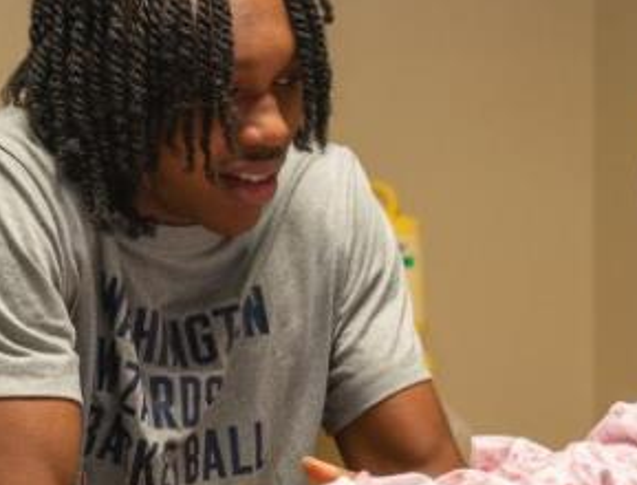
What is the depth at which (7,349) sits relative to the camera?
136cm

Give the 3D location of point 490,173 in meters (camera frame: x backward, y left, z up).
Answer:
(-3.29, -0.33, 0.13)

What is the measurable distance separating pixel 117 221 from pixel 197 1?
0.65ft

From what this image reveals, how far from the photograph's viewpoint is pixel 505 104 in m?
3.28

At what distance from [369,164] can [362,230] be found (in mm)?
1596

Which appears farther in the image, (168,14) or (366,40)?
(366,40)

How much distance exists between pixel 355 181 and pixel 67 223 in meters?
0.32

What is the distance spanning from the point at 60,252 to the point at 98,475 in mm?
209

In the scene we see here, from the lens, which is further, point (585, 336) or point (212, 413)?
point (585, 336)

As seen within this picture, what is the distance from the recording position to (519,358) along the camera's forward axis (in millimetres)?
3399

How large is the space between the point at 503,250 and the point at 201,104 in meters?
1.98

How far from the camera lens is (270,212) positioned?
1549 mm

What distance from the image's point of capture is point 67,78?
4.76ft

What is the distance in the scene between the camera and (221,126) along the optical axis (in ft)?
4.65

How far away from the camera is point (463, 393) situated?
3.37m

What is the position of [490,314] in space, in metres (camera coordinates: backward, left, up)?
(-3.36, -0.34, -0.14)

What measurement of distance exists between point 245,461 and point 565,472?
1.27 feet

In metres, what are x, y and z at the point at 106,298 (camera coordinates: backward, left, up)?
(-1.47, 0.18, -0.05)

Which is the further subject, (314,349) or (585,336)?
(585,336)

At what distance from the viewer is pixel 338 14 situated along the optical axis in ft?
10.2

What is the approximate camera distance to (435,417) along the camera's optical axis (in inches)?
63.1
